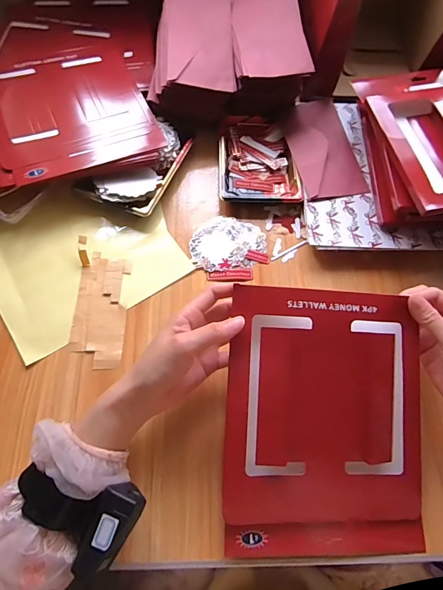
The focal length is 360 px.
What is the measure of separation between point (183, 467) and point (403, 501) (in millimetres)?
216

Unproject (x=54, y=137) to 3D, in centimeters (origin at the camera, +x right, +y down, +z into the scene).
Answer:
(-22.2, -20.9, 47.5)

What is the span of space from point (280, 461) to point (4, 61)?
0.66m

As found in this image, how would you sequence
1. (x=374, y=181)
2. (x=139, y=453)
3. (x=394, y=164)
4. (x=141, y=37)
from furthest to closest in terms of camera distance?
(x=141, y=37) → (x=374, y=181) → (x=394, y=164) → (x=139, y=453)

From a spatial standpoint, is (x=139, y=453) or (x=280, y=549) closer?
(x=280, y=549)

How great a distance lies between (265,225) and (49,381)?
0.33 m

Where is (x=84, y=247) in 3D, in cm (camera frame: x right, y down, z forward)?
(-17.2, -6.0, 44.9)

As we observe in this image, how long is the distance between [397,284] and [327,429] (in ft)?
0.72

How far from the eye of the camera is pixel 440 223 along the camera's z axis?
18.39 inches

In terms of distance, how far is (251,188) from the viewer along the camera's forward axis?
512 mm

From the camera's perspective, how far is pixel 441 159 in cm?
46.2

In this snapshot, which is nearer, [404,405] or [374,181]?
[404,405]

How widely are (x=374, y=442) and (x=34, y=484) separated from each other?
31.0cm

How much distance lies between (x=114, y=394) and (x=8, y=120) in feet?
1.33

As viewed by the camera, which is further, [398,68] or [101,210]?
[398,68]

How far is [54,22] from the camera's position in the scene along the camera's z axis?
58.7cm

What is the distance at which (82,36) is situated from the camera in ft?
1.90

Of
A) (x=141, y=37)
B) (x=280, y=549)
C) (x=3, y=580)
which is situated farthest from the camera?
(x=141, y=37)

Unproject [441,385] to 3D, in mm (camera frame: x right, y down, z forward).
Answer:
(225, 93, 365)

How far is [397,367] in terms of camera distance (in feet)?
1.17

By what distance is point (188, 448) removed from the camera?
0.37m

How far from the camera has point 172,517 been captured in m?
0.34

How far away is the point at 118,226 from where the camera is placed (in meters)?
0.47
